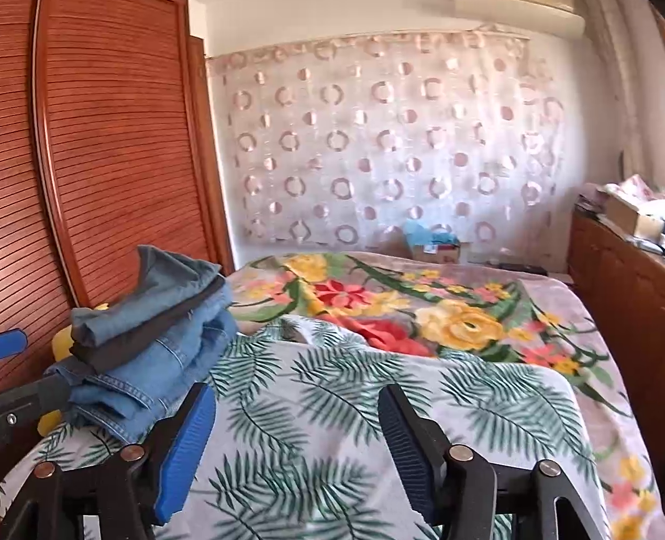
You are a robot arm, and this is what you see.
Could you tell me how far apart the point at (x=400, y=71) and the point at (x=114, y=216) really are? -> 174 centimetres.
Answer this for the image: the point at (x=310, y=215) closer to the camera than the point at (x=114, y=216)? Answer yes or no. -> No.
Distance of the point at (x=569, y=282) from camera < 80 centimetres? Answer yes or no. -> No.
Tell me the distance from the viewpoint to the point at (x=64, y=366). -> 29 centimetres.
